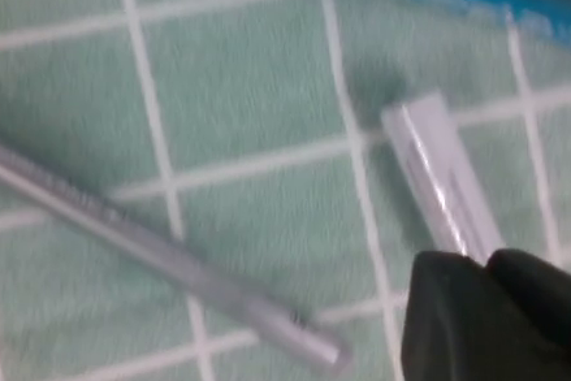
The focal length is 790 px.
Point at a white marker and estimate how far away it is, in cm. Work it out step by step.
Pixel: (437, 176)
Edges: (412, 195), (473, 170)
Size in pixels = sqrt((473 - 412)^2 + (195 - 170)^2) = 66 px
True size: about 1.8 cm
Depth = focal length * true size / size in pixels = 790 * 1.8 / 66 = 21.5 cm
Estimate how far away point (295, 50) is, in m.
0.215
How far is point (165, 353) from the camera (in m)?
0.203
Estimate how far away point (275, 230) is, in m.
0.211
